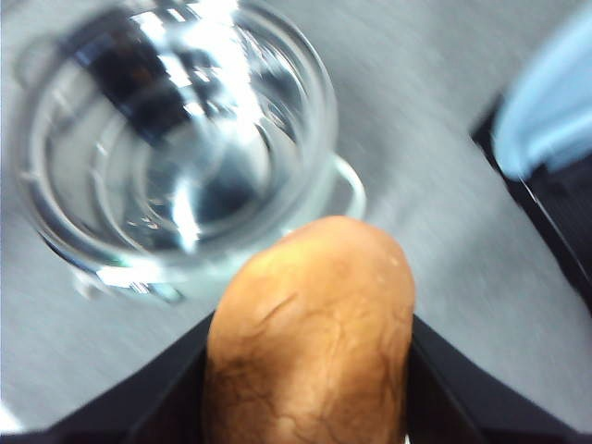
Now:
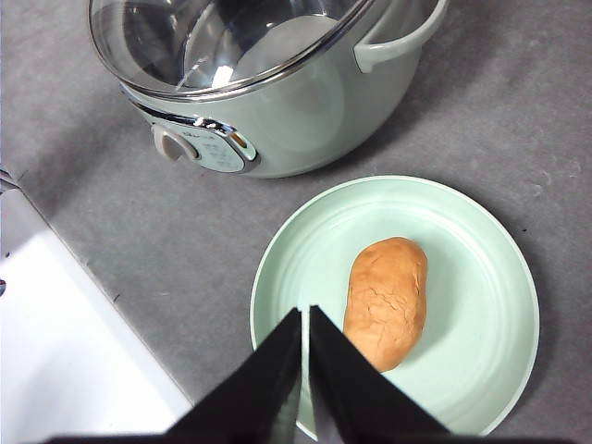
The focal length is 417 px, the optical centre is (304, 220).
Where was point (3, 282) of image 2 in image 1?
out of view
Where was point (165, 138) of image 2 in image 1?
[90, 287]
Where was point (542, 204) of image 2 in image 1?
hidden
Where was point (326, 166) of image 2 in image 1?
hidden
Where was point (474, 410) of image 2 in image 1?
out of view
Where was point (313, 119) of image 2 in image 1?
hidden
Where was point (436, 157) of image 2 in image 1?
hidden
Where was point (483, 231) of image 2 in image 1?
hidden
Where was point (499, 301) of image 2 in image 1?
hidden
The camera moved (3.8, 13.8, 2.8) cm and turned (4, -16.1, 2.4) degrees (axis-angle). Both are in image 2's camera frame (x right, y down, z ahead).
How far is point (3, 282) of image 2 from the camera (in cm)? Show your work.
Match in image 1: out of view, so can't triangulate
Estimated depth ≈ 44.4 cm
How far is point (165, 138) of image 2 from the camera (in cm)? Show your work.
Match in image 1: (90, 287)
Lens distortion: small
Corrected for the turn = (90, 287) rotated by (-4, 16.1, -2.4) degrees = (224, 316)
Shift in y = 316 − 138 = 178 px
Pixels from centre = 316 − 220 = 96 px
Depth = (focal length × move down − pixels from centre × move ahead) ÷ shift = (417 × 13.8 − 96 × 2.8) ÷ 178 = (5754.6 − 268.8) ÷ 178 = 5485.8 ÷ 178 = 30.8 cm
